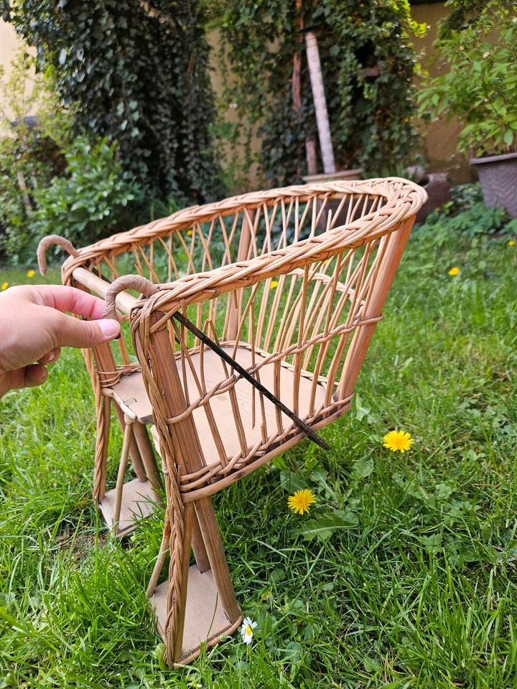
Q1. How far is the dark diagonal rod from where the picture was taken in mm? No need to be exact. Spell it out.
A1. five hundred forty-two millimetres

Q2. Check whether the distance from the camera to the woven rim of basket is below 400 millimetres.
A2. no

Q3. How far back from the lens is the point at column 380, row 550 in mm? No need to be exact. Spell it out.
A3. six hundred ninety-nine millimetres

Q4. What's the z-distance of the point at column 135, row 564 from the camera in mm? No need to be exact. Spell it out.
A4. six hundred eighty-five millimetres

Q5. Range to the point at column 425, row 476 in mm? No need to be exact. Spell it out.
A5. seven hundred seventy-one millimetres

